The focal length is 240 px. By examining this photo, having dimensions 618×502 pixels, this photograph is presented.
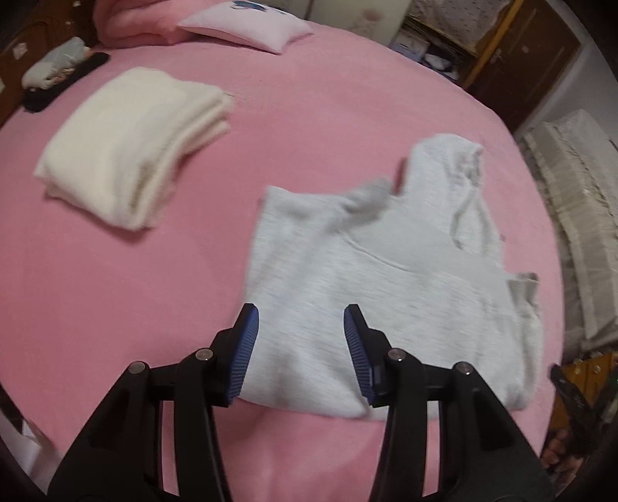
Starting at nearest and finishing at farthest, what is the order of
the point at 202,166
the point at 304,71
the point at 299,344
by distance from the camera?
the point at 299,344
the point at 202,166
the point at 304,71

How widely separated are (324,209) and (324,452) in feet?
1.10

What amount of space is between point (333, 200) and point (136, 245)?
0.29 metres

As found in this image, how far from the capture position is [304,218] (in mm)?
322

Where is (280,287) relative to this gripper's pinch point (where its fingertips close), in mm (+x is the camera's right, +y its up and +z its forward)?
(-30, -5, 146)

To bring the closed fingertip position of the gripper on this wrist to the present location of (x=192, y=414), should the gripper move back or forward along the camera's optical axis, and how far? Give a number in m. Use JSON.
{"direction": "back", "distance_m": 0.078}

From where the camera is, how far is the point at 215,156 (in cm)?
34.8

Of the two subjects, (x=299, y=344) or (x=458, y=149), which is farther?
(x=458, y=149)

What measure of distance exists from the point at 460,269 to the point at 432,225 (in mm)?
91

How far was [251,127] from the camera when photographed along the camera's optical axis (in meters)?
0.39

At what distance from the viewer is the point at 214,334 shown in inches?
10.01

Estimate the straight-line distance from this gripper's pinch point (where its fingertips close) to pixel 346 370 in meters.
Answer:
0.15

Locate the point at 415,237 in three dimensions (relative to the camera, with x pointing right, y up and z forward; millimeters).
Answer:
(164, 25, 331)

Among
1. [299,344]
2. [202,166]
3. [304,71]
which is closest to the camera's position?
[299,344]

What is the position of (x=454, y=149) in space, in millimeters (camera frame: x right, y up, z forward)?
(326, 229, 410)

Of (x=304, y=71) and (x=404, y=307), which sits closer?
(x=404, y=307)

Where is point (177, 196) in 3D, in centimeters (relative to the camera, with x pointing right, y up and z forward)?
(-19.1, 8.5, 30.7)

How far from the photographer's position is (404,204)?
350mm

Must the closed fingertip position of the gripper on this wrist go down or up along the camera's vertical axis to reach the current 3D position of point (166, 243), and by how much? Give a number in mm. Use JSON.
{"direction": "up", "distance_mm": 49}

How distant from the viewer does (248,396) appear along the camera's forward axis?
8.66 inches

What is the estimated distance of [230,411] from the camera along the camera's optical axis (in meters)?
0.22

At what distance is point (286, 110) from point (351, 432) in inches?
22.66

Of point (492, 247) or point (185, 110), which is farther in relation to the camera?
point (492, 247)

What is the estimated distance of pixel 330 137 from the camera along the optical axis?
41.6 centimetres

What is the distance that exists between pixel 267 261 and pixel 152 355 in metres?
0.19

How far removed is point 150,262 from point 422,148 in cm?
52.1

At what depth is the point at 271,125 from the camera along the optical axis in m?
0.40
